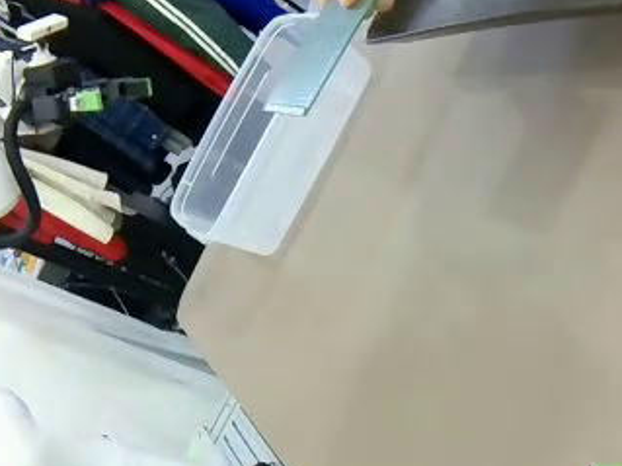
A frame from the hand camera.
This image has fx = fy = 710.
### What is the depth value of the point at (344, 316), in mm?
~745 millimetres

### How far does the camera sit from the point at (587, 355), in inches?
~18.9 inches

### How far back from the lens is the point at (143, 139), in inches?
~73.7 inches

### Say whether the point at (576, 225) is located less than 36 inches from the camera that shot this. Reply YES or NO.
YES

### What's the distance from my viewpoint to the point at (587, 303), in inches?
~19.7 inches

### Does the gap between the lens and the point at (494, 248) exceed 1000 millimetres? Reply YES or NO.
NO

